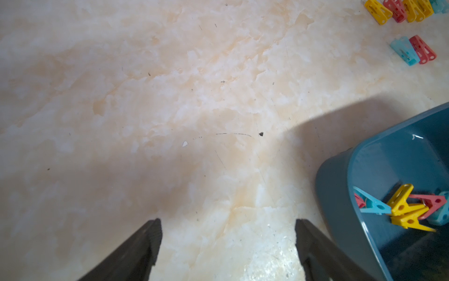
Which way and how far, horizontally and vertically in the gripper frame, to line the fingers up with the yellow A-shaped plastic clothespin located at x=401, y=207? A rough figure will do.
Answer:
right 9 inches, down 3 inches
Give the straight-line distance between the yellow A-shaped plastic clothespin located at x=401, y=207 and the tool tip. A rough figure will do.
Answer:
10 inches
